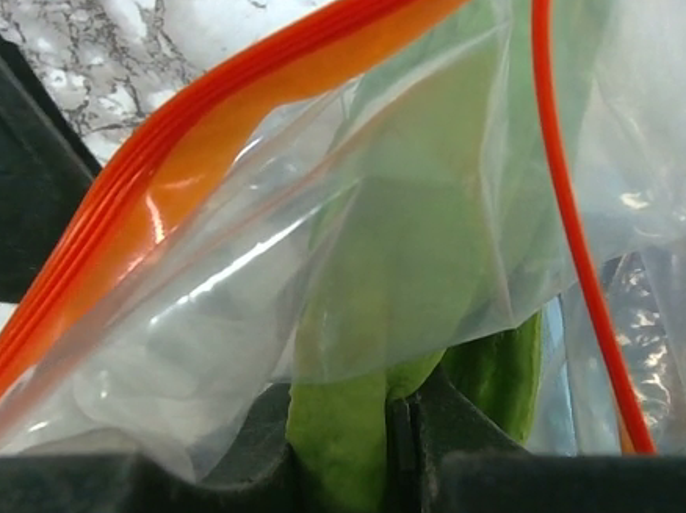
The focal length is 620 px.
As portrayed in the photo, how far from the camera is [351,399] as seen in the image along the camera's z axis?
0.322ft

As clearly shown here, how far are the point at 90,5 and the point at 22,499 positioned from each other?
365mm

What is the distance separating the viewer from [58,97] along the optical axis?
1.108 feet

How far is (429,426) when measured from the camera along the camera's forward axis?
0.085 meters

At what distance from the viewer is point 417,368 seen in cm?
10.8

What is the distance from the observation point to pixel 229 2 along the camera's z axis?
33.9 centimetres

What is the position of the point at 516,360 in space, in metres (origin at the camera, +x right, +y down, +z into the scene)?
(0.041, 0.024, 0.142)

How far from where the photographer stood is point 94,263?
92 mm

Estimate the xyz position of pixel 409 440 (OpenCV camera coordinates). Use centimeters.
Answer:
(0.9, 2.4, 8.1)

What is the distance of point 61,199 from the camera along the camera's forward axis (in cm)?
8.9

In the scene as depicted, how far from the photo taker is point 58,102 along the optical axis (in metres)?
0.337

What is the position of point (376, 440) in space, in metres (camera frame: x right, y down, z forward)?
(0.005, 0.027, 0.090)

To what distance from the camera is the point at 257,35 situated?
0.334 meters

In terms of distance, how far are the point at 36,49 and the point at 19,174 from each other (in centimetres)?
30.2

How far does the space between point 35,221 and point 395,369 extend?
0.203 feet
